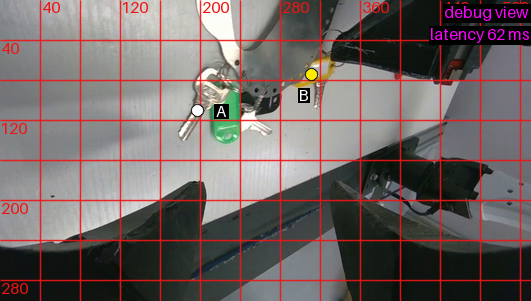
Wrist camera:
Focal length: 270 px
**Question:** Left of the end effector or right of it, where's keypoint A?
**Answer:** left

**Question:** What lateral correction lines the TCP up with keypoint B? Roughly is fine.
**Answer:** right by 40 mm

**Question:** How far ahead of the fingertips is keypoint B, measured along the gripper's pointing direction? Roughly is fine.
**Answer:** 136 mm

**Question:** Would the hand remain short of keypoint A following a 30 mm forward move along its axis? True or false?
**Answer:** true

